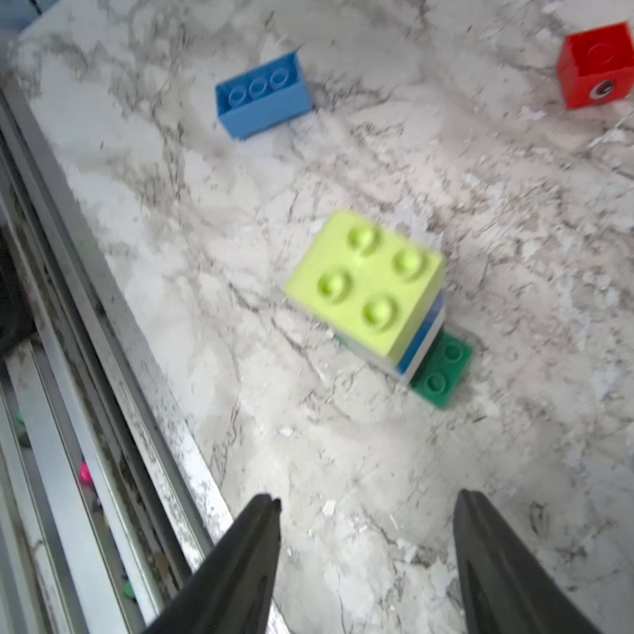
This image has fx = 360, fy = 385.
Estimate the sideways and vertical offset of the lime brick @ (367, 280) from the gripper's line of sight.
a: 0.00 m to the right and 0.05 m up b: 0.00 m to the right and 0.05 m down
a
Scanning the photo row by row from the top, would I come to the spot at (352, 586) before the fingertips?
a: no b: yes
a
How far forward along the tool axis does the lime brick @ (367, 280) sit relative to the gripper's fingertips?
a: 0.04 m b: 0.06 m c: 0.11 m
a
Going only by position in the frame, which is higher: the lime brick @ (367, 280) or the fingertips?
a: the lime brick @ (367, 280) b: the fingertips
a
